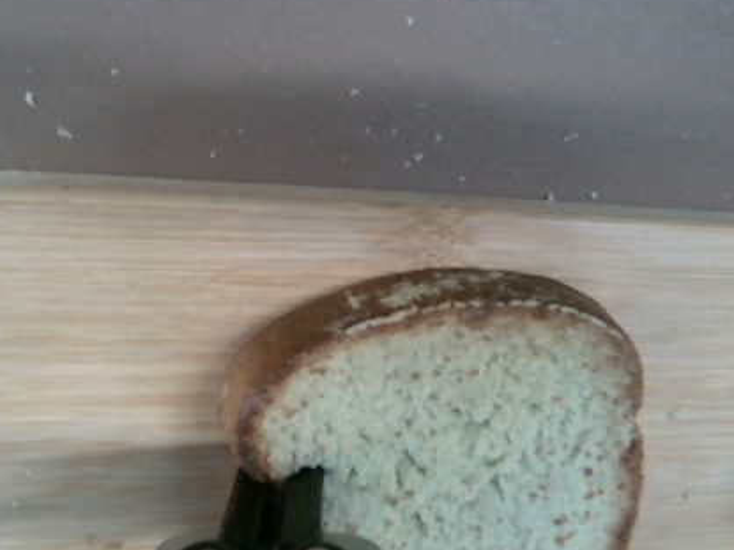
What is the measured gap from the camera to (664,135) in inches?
7.12

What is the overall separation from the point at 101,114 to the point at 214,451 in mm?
82

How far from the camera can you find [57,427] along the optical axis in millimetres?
150

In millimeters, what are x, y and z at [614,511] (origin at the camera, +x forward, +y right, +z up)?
(177, 62, -60)

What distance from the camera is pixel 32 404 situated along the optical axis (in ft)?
0.479

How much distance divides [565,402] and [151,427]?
9.6 cm

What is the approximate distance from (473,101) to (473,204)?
0.024 m

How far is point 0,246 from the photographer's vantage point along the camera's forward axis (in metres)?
0.133

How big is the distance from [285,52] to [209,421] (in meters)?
0.086

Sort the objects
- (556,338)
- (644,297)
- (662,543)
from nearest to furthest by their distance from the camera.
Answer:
(556,338), (644,297), (662,543)

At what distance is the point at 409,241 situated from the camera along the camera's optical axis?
6.16 inches

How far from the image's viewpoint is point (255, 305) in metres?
0.152

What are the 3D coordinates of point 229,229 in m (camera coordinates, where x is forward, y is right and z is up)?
(0.144, -0.029, 0.010)

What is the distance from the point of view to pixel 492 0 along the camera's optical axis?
0.509 ft

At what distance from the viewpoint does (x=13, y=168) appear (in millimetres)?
140

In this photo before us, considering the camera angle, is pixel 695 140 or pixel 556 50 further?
pixel 695 140

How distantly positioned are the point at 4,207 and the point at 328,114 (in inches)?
2.80

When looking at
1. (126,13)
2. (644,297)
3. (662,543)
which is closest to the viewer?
(126,13)

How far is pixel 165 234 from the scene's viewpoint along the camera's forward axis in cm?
14.1

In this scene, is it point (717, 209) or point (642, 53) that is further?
point (717, 209)

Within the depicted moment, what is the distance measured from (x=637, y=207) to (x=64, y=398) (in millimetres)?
150

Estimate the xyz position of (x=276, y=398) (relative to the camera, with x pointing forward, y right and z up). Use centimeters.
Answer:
(14.1, -1.9, -2.6)
